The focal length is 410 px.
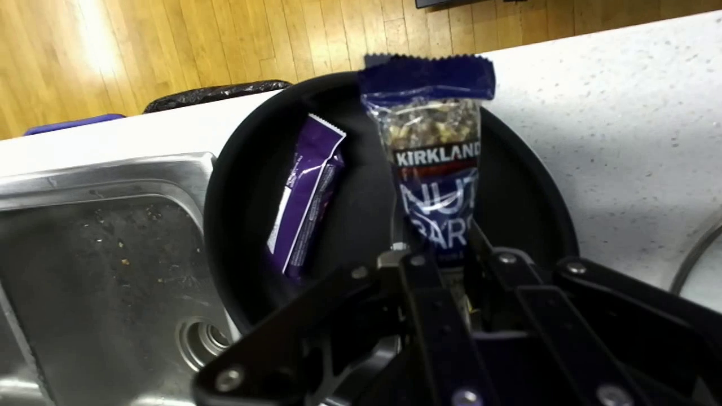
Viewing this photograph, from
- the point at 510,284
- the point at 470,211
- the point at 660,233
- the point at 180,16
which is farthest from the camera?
the point at 180,16

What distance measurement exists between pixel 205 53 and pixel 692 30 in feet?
5.044

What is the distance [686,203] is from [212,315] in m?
0.584

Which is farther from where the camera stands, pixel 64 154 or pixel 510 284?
pixel 64 154

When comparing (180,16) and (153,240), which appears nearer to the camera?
(153,240)

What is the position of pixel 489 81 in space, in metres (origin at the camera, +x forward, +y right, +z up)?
(0.129, 0.039, 0.038)

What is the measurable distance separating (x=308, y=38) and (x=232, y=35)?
304mm

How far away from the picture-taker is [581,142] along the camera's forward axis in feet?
0.960

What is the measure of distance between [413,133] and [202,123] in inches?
11.67

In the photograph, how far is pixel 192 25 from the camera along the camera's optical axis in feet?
4.903

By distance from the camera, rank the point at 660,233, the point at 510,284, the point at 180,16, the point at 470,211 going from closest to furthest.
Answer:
1. the point at 510,284
2. the point at 470,211
3. the point at 660,233
4. the point at 180,16

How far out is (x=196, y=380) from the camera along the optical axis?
0.082 meters

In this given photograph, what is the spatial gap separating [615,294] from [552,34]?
115.3cm

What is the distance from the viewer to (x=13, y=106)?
192.4 centimetres

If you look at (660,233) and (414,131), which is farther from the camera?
(660,233)

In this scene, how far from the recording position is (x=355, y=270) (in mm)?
121

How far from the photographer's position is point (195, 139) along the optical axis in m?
0.382

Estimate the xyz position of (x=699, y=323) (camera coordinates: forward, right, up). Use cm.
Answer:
(9.8, 8.0, -2.9)

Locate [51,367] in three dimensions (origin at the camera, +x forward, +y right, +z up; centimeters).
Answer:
(60.8, -45.8, -24.2)

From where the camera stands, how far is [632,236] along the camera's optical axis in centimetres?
29.8

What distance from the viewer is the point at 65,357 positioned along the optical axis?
628 mm

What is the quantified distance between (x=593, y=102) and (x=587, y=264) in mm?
204

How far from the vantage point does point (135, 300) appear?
0.660 m
